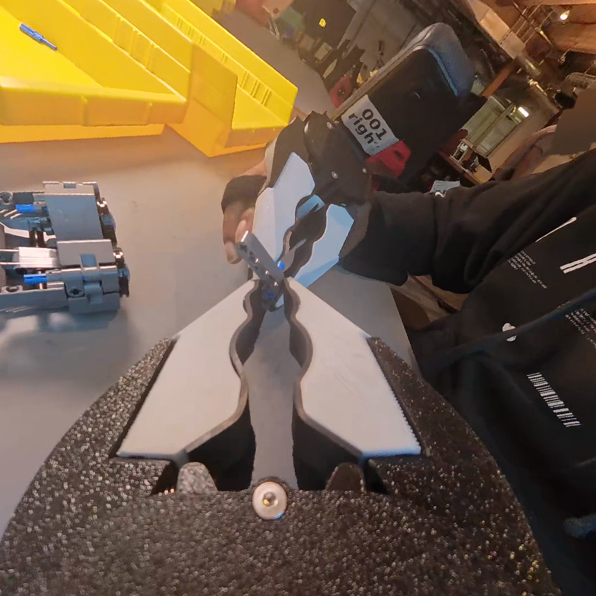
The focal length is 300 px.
> Could you estimate how far point column 86, row 88 is from the camera?
1. 12.9 cm
2. 6.9 cm
3. 24.0 cm
4. 3.7 cm
3.
> Give me the depth of point column 8, row 341.
1. 14.0 cm
2. 4.2 cm
3. 7.7 cm
1.
> Check which of point column 197, row 63 and point column 502, row 147 is farther from the camera.
1. point column 502, row 147
2. point column 197, row 63
1.
> Which one is closer to the lens, point column 5, row 484 or point column 215, row 260, in this image?
1. point column 5, row 484
2. point column 215, row 260
1.
